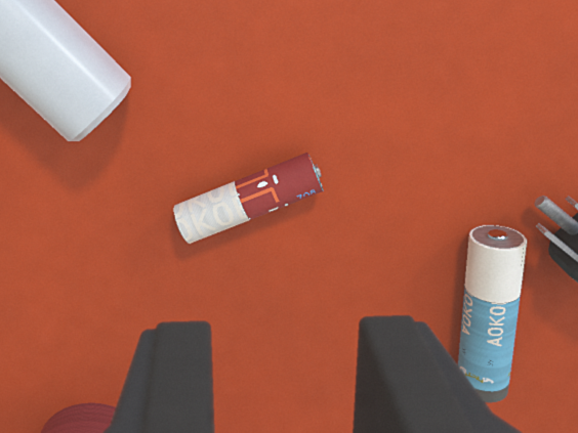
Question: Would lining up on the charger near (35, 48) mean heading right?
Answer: No.

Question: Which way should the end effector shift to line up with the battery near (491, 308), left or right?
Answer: Right.

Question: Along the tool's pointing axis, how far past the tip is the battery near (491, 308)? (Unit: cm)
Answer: Roughly 10.6 cm.

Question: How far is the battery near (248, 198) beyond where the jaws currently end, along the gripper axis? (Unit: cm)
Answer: Roughly 10.9 cm.

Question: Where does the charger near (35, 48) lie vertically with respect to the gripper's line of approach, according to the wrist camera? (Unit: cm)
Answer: Up: 3.9 cm.

